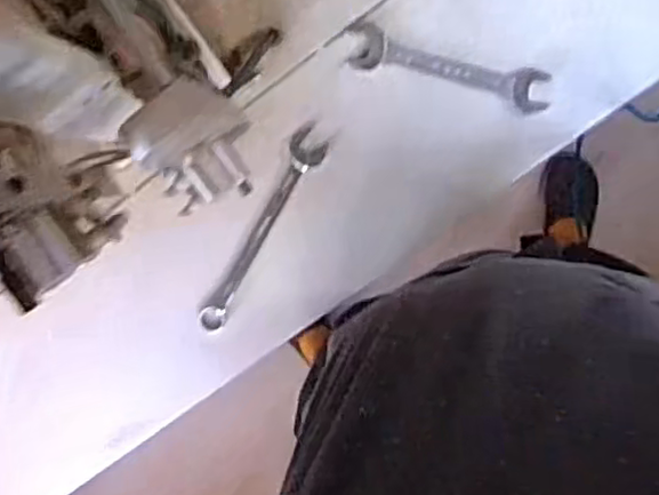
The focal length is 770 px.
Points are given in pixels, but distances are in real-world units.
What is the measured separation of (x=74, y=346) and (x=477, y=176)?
0.550 m

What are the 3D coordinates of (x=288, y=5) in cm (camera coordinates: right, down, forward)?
(-4.9, -29.1, 91.2)

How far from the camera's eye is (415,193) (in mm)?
941

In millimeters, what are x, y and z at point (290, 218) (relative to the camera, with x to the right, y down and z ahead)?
(-48, -35, 946)

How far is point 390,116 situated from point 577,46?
0.230m

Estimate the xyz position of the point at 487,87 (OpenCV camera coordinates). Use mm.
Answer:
(185, -189, 918)

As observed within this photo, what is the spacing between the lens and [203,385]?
989mm

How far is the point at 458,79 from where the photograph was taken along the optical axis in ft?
3.011

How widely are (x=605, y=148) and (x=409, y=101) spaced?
30.25 inches

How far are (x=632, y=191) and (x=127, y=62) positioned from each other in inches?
47.20

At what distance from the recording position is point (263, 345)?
97.0 cm

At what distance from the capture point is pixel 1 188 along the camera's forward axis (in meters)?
0.438

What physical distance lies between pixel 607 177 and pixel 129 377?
1.035 meters

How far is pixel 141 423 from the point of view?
1.018 metres

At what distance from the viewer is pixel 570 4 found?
35.83 inches

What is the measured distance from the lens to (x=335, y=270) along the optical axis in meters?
0.953

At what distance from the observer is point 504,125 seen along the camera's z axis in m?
0.922

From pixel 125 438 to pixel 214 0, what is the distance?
586mm
